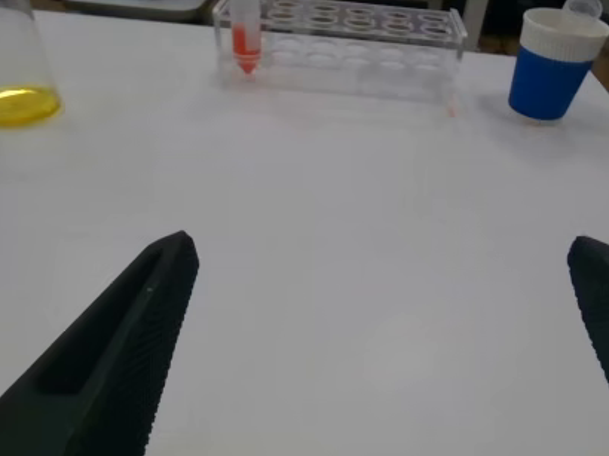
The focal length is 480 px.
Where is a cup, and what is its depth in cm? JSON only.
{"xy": [560, 42], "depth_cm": 41.9}
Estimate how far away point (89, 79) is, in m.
0.484
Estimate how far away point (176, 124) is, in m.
0.435
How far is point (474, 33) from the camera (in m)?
1.679
